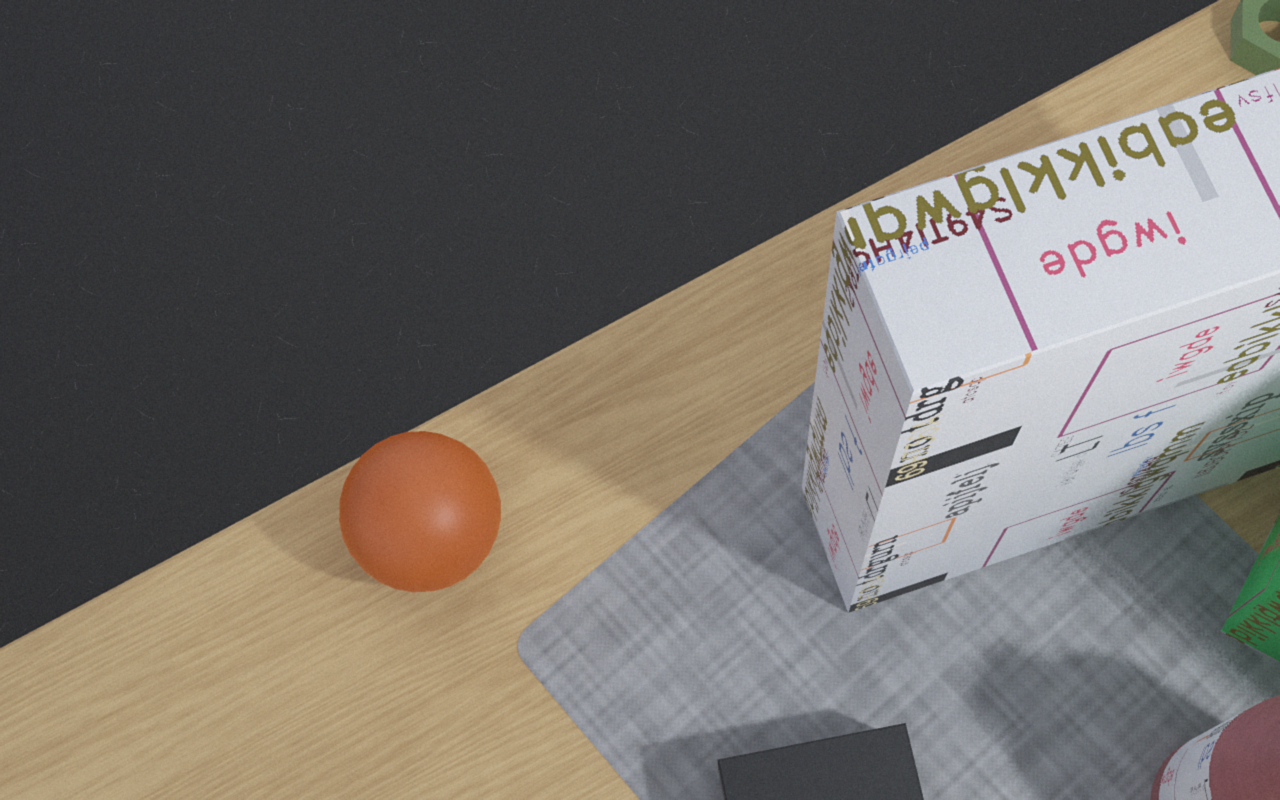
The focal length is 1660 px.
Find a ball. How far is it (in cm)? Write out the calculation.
Pixel: (419, 511)
Edges: (339, 511), (500, 511)
Size in pixels = 500 − 339 = 161 px
Actual size ≈ 6.5 cm
Distance from the camera = focal length × actual size / size in pixels = 1660 × 6.5 / 161 = 67.0 cm
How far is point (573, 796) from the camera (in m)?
0.677
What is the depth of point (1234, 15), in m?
0.773
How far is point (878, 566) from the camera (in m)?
0.628
